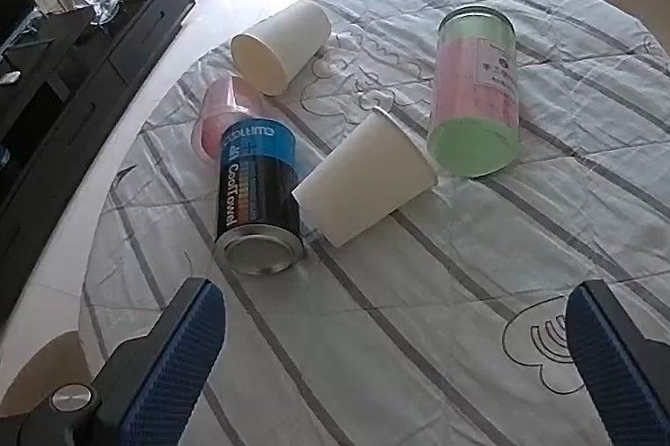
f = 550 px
1. To centre the pink cup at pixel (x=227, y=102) in the next shot, should the wrist yaw right or left? Format: JSON
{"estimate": "left"}
2. After mirroring the image left-to-right, is the pink cup on the left or right side? Format: JSON
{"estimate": "right"}
